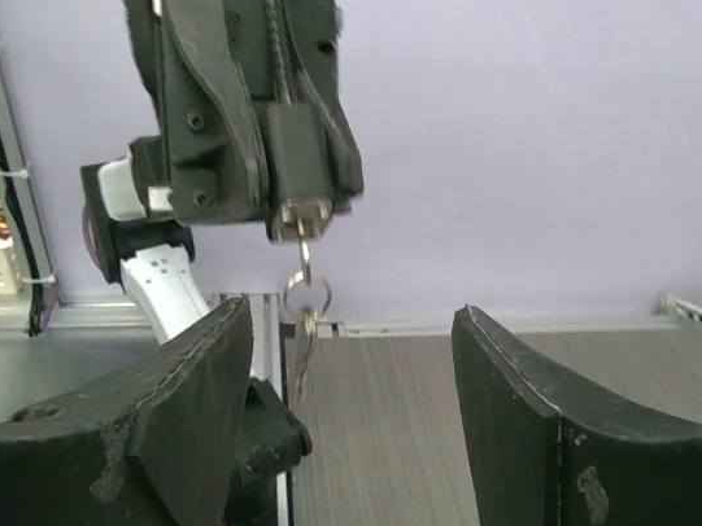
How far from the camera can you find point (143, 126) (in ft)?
2.044

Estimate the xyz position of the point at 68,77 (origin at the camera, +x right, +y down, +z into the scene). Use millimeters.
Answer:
(-295, -194, 582)

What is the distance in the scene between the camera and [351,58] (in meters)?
0.616

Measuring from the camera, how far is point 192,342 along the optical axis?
0.110 m

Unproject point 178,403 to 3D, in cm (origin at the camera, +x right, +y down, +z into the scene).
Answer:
(-2.7, 2.2, 8.8)

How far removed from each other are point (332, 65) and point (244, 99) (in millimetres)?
49

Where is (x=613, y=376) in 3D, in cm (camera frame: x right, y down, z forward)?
(34.3, 14.8, 72.7)

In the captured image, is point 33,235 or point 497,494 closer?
point 497,494

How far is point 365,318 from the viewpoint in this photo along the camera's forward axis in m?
0.843

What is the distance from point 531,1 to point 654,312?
56.4cm

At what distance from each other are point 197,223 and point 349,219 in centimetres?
53.4

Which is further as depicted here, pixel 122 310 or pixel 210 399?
pixel 122 310

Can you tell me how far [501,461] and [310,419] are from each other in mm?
559

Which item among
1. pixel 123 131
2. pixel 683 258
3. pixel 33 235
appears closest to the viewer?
pixel 123 131

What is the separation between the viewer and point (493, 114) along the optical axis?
67.5cm

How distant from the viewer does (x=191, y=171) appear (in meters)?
0.212

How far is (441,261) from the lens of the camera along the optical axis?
31.52 inches

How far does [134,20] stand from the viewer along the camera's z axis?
29.1 centimetres

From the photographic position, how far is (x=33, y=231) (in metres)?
0.661

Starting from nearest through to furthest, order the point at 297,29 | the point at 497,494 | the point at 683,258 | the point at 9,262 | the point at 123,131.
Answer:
the point at 497,494
the point at 297,29
the point at 123,131
the point at 9,262
the point at 683,258

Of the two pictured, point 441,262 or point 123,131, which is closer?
point 123,131

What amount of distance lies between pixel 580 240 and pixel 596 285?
10.2cm

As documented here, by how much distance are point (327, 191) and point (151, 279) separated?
42.6 centimetres
